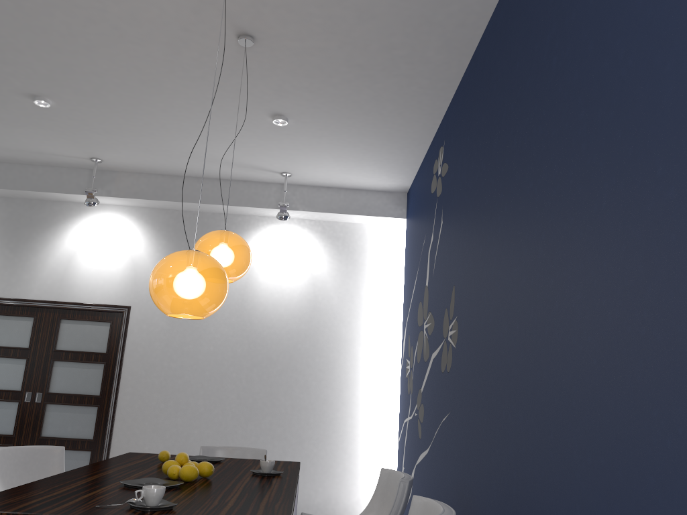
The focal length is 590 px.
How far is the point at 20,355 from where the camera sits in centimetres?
638

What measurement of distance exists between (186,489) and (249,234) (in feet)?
14.5

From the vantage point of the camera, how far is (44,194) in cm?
656

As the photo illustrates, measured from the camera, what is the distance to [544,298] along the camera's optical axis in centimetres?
243

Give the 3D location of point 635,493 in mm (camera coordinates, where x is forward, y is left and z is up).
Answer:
(1663, -817, -659)

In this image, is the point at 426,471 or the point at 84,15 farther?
the point at 426,471

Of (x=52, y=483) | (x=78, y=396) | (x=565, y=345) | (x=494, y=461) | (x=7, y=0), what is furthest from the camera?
(x=78, y=396)

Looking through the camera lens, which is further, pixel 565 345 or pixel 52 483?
pixel 52 483

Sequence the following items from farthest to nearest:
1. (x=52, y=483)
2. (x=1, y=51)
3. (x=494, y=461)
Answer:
1. (x=1, y=51)
2. (x=494, y=461)
3. (x=52, y=483)

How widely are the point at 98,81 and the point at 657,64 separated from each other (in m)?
4.15

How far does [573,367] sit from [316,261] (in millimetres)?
4794

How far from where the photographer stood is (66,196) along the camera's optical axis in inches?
259

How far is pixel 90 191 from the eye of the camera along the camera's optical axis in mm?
6124

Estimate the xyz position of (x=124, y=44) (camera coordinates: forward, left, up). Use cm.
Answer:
(412, 152, 147)

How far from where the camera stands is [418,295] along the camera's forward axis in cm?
548

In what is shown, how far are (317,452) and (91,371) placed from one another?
2.57 meters

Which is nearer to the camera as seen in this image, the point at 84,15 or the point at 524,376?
the point at 524,376

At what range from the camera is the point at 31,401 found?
6277mm

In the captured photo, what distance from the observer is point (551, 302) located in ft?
7.72

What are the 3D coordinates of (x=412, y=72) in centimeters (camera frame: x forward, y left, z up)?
(425, -49, 132)

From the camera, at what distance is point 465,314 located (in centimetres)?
369

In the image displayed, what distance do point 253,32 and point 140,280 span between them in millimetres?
3626

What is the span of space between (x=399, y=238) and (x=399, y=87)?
265cm
